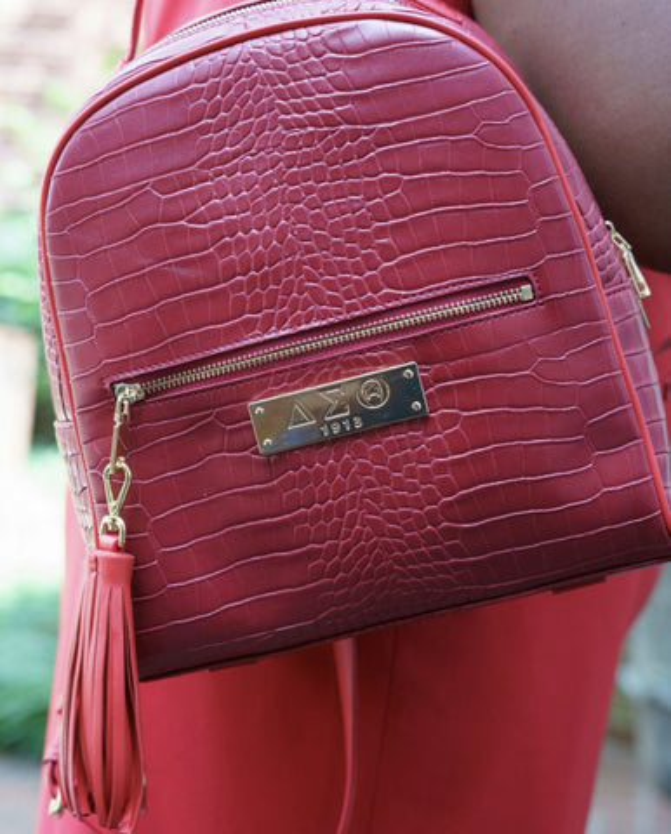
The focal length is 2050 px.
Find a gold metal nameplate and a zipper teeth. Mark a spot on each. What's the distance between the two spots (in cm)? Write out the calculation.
Gold metal nameplate: pixel (338, 409), depth ~ 86.8 cm
Zipper teeth: pixel (343, 339), depth ~ 86.7 cm
Offset in the image plane ~ 2.9 cm
Depth offset = 86.8 - 86.7 = 0.1 cm
Straight-line distance = sqrt(offset in the image plane**2 + depth offset**2) = sqrt(2.9**2 + 0.1**2) = 2.9 cm
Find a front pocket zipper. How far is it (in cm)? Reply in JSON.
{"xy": [289, 353], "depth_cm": 86.7}
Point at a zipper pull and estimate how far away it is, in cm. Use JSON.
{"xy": [119, 463], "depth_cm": 87.5}
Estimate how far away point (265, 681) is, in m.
0.99
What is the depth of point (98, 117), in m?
0.87
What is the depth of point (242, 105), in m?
0.86
